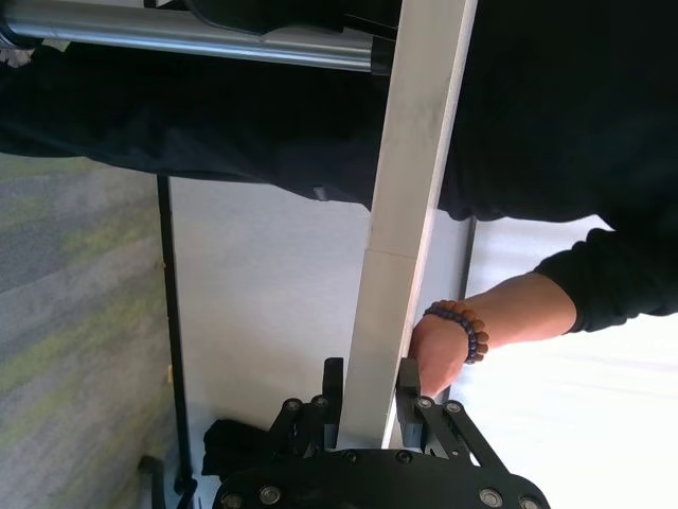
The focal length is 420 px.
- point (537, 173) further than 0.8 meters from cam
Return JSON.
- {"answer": false}
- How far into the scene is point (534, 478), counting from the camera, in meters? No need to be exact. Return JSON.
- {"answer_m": 1.43}
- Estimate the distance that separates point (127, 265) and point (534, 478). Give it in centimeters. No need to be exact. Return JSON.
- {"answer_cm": 151}
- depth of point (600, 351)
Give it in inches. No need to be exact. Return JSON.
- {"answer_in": 50}
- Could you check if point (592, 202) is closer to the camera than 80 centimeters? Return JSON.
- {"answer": true}
